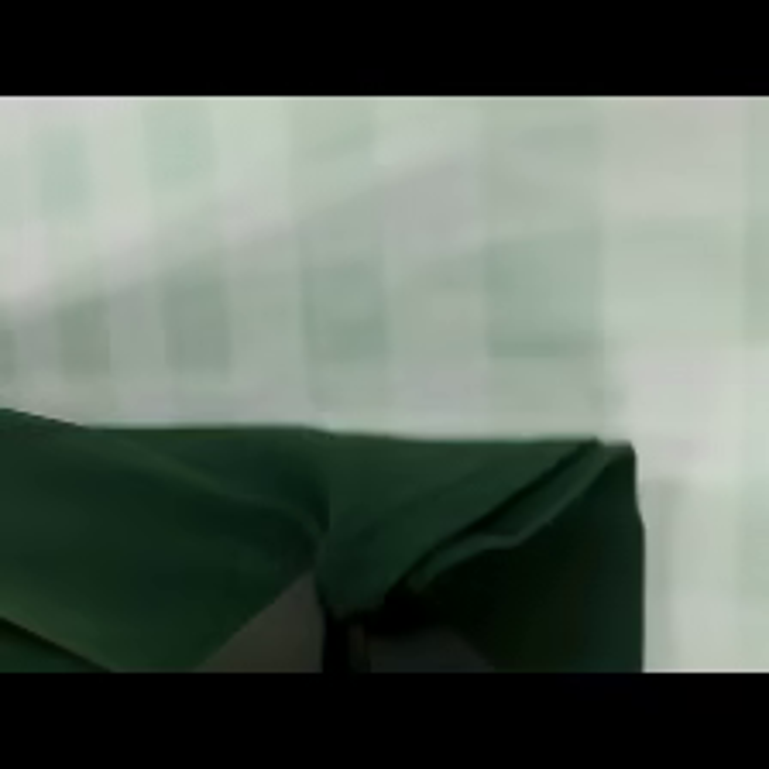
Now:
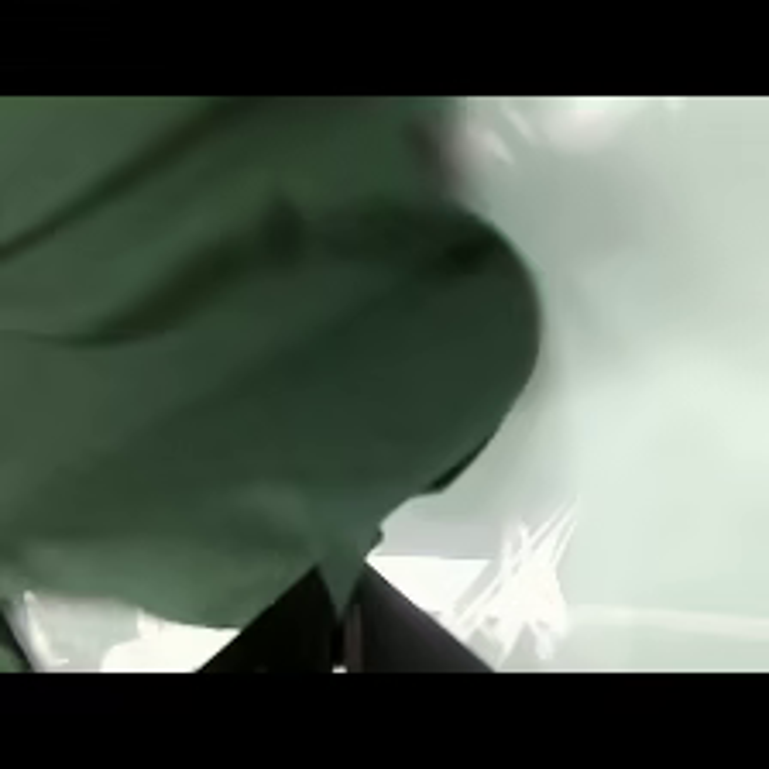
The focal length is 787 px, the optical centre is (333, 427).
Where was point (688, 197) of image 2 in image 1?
out of view
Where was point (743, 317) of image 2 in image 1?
out of view
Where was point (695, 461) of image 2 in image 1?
out of view
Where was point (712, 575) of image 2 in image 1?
out of view
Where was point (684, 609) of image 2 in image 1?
out of view
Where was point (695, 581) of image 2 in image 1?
out of view
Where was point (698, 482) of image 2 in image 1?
out of view
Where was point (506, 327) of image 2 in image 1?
out of view
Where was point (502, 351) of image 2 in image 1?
out of view
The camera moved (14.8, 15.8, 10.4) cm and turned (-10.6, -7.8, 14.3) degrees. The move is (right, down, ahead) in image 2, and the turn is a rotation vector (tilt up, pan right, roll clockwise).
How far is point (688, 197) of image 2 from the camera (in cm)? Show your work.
In image 1: out of view, so can't triangulate
Estimated depth ≈ 15.6 cm
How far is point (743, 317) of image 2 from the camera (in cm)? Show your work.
In image 1: out of view, so can't triangulate
Estimated depth ≈ 16.0 cm
